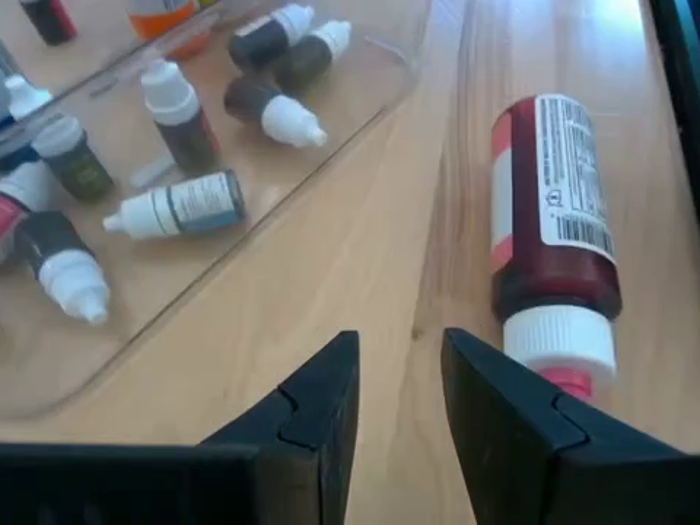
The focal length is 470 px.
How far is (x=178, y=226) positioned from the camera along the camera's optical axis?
0.171 m

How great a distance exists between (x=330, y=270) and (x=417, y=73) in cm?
12.3

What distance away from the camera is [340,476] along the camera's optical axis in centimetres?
7.9

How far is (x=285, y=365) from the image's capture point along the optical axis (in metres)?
0.153

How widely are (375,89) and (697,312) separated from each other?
0.162 meters

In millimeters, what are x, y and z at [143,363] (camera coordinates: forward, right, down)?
(155, -69, 34)

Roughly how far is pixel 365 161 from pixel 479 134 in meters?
0.052

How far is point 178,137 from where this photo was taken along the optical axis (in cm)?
18.0

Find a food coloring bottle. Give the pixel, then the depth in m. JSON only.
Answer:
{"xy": [551, 206], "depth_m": 0.139}

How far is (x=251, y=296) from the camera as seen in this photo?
168mm

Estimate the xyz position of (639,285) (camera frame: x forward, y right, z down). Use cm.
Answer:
(16.4, 10.0, 0.8)

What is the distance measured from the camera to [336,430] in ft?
0.235

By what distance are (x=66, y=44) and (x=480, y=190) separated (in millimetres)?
249

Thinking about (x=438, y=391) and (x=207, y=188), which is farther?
(x=207, y=188)

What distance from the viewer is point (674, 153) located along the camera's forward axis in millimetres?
198

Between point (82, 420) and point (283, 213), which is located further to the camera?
point (283, 213)

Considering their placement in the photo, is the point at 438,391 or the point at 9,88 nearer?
the point at 438,391

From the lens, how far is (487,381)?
2.99 inches
